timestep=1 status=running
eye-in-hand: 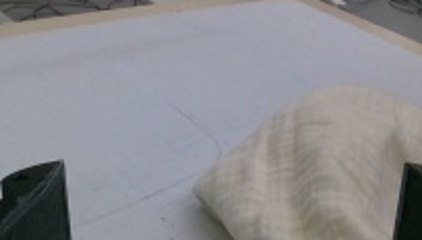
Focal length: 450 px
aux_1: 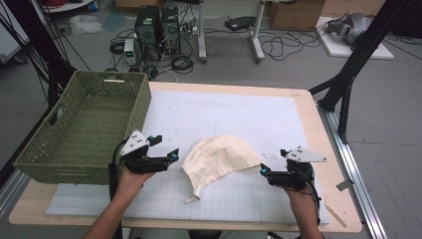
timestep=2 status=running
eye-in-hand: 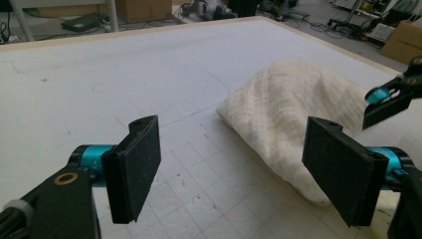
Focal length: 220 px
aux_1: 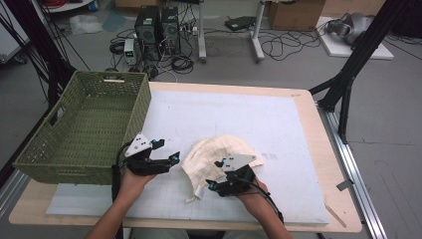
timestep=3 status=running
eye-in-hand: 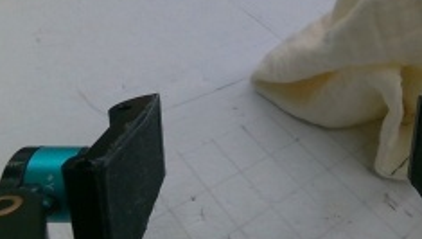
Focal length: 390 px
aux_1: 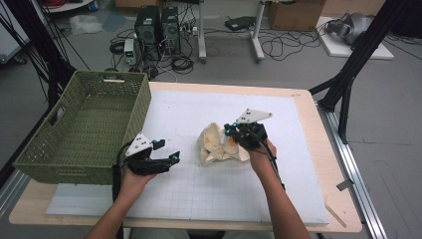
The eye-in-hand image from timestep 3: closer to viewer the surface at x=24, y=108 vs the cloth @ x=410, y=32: The cloth @ x=410, y=32.
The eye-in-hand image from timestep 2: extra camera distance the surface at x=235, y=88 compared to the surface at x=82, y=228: 9.7 in.
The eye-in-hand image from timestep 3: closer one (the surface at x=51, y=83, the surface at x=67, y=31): The surface at x=51, y=83.
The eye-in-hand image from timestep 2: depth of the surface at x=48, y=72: 10.3 in.
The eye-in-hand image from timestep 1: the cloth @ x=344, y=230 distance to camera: 7.4 in.
